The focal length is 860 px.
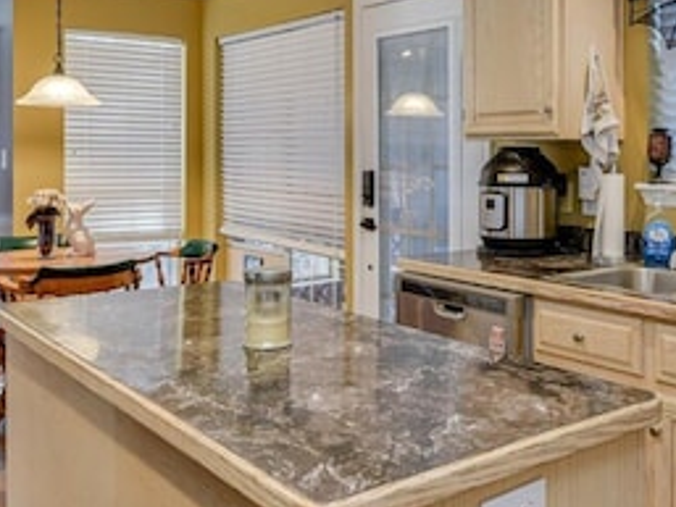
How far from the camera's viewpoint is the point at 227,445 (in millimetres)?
1245

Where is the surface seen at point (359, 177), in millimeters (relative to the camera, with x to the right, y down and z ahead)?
(120, -413, 4562)

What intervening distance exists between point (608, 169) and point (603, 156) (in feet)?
0.17

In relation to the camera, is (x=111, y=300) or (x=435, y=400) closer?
(x=435, y=400)

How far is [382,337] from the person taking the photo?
6.20 ft

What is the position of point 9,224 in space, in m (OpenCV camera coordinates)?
(-2.05, -0.21, 5.72)

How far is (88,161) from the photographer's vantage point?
5848mm

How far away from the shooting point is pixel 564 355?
259cm

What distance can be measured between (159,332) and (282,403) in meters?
0.62

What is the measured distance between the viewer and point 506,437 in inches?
48.1

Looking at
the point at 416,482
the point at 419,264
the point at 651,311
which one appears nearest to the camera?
the point at 416,482

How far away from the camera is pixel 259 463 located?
1.17m

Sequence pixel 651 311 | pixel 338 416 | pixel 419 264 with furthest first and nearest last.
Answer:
pixel 419 264
pixel 651 311
pixel 338 416

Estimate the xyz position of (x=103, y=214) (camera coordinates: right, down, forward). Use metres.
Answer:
(-1.55, -0.29, 5.99)

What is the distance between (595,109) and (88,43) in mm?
3884

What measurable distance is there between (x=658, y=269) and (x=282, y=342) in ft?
5.09

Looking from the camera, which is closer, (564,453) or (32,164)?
(564,453)

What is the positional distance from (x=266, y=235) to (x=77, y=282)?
5.71 ft

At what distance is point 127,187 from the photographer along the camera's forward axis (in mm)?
6030

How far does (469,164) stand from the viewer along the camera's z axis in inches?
149

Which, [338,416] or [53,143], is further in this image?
[53,143]

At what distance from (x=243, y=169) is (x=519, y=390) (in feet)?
14.9

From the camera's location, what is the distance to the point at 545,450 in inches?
47.6
